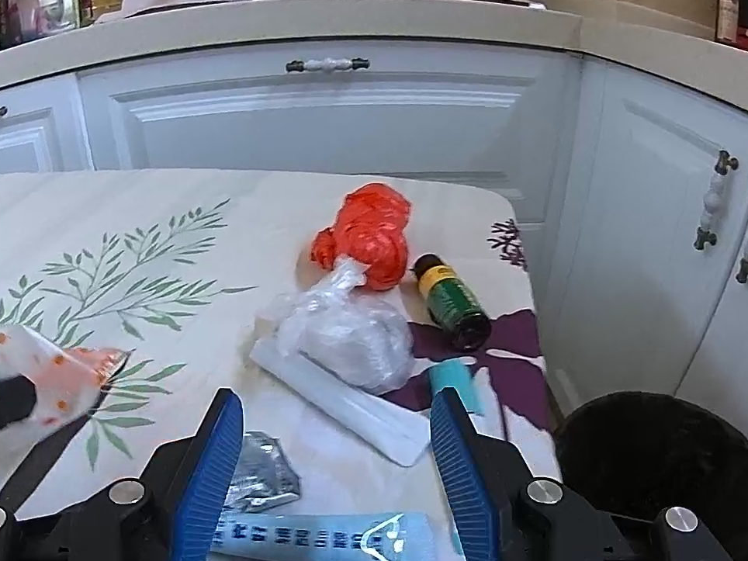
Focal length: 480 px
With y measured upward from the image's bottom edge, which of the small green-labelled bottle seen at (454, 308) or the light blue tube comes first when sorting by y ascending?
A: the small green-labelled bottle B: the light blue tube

B

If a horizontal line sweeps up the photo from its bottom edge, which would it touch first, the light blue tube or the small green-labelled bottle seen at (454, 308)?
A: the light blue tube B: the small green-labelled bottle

A

